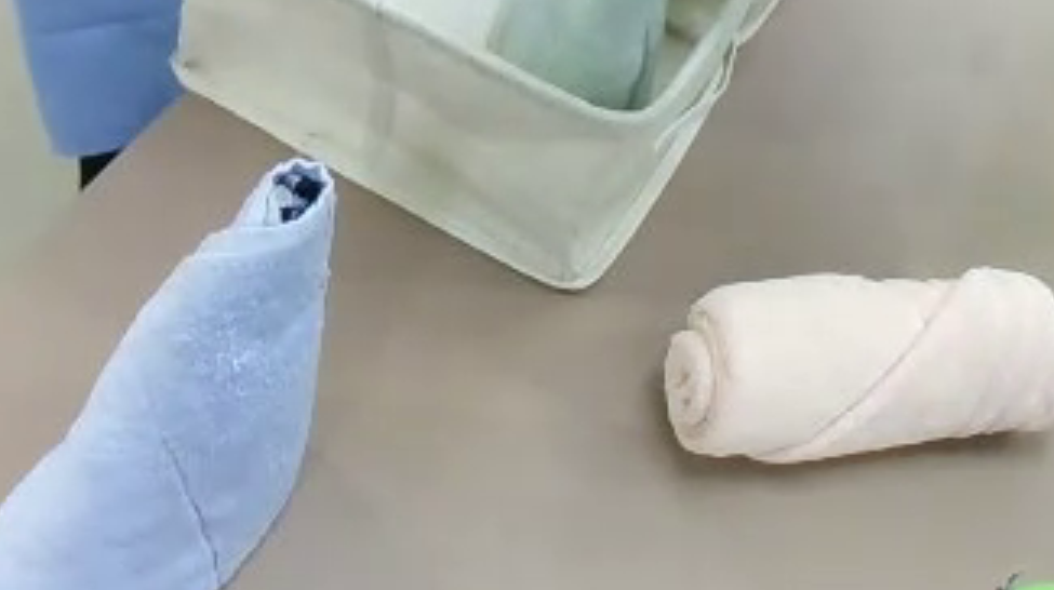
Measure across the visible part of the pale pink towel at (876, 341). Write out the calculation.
Physical size ~ 8.5 cm
Edge pixels: (870, 279), (888, 447)
Size in the image = sqrt((888 - 870)**2 + (447 - 279)**2) = 169 px
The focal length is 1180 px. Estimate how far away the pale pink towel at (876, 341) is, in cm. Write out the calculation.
Distance = focal length * physical size / size in the image = 1180 * 8.5 / 169 = 59.3 cm
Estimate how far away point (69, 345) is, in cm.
54.9
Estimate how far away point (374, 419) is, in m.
0.564
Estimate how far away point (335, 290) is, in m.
0.596
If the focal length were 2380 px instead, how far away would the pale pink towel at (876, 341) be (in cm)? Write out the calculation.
Distance = focal length * physical size / size in the image = 2380 * 8.5 / 169 = 119.7 cm
